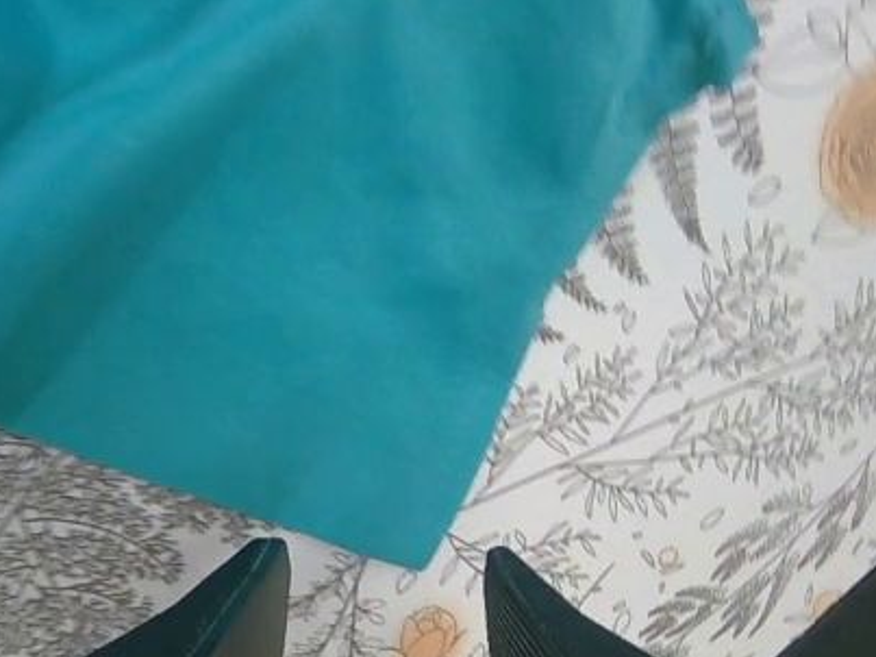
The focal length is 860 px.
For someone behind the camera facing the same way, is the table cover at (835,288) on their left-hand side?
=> no
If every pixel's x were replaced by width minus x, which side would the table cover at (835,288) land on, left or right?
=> left
